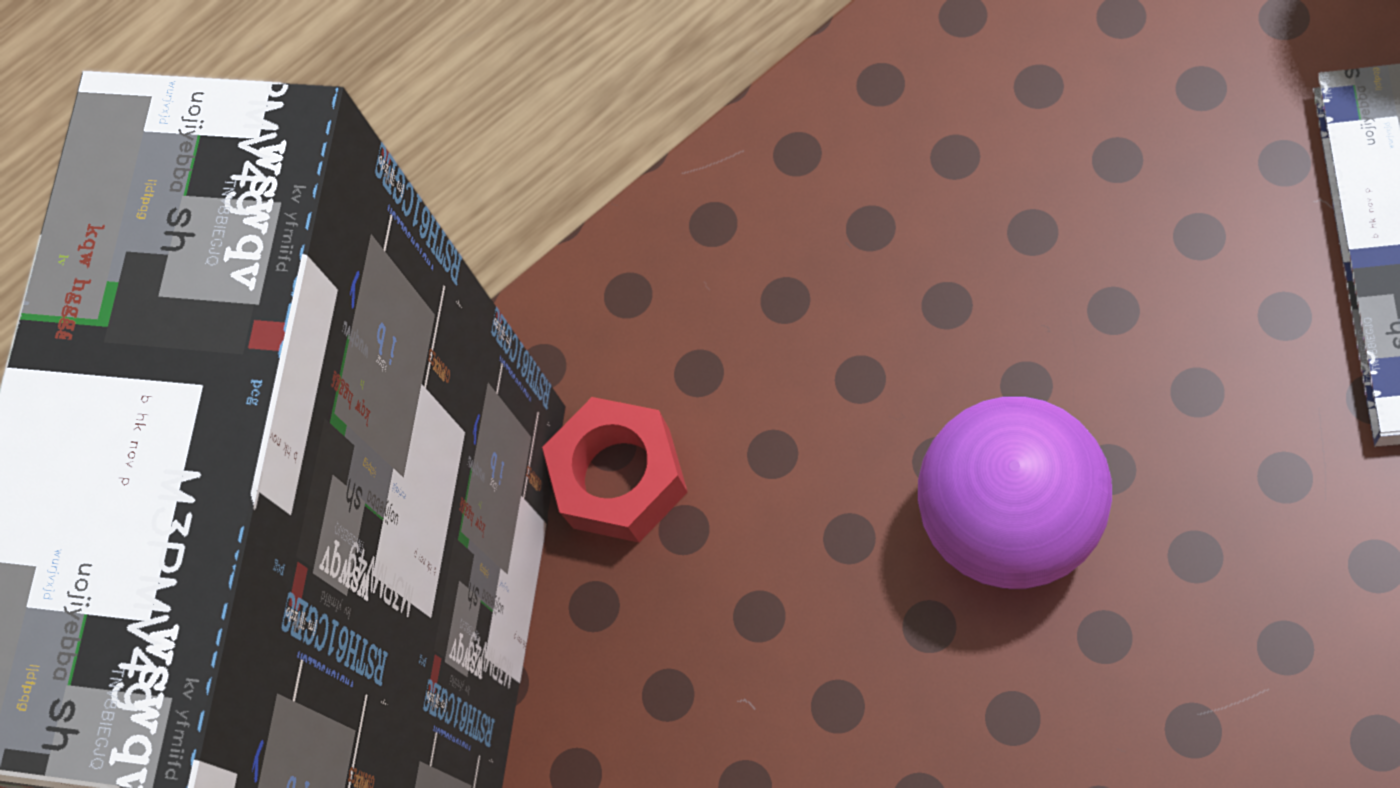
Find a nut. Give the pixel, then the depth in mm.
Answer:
(593, 438), 610 mm

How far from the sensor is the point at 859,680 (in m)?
0.59

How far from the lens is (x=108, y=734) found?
0.38m

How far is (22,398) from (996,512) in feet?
0.88

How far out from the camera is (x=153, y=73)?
177.6 centimetres

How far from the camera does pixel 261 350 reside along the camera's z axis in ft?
1.31

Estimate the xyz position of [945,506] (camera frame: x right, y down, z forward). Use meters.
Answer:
(0.070, 0.032, 0.552)

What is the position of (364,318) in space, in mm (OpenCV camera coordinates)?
(-77, -17, 441)

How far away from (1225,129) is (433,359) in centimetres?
28.4

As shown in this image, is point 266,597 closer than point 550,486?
Yes

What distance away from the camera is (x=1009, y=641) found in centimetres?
58.3

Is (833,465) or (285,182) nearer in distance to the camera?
(285,182)

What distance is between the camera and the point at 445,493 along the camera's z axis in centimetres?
51.1

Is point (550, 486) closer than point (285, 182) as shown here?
No

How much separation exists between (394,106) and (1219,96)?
1195mm

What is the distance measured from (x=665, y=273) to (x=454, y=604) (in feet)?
0.52

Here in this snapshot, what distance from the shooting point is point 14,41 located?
181.0cm

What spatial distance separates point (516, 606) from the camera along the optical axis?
0.59 meters
